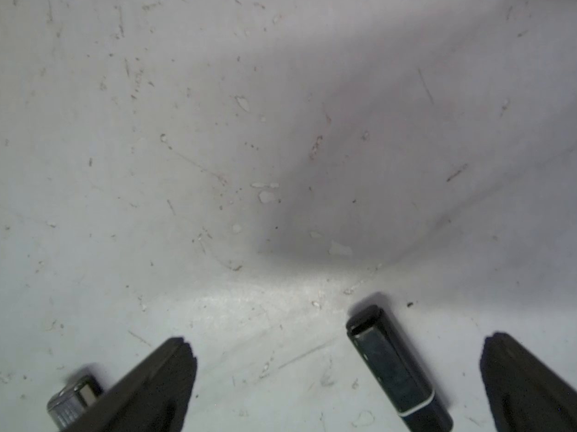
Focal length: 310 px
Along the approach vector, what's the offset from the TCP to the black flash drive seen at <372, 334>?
0.020 m
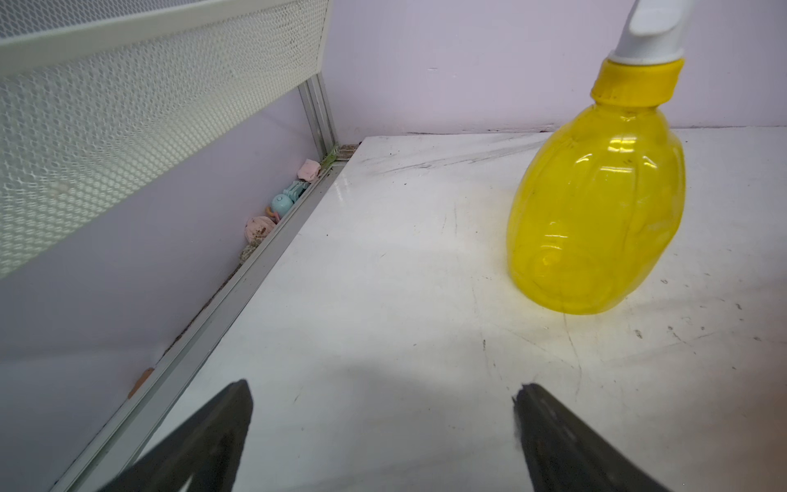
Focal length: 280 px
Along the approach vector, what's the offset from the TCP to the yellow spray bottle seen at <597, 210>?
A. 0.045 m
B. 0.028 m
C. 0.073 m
C
